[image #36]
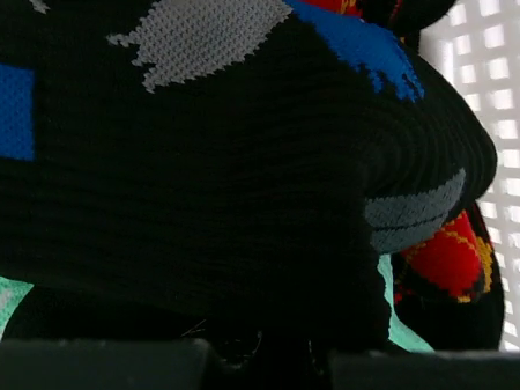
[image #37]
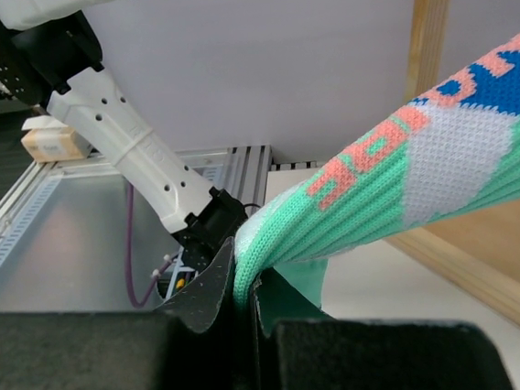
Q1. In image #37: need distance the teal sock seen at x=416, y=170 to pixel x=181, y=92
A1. 0.638 m

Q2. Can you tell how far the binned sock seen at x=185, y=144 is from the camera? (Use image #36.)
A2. 0.080 m

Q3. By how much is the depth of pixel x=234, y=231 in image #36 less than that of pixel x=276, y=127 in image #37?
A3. 0.629 m

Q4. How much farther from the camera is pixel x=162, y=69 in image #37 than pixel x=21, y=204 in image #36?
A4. 0.560 m

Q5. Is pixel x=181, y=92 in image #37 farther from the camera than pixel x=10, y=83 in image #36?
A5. Yes

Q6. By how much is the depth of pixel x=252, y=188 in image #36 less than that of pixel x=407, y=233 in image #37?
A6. 0.399 m

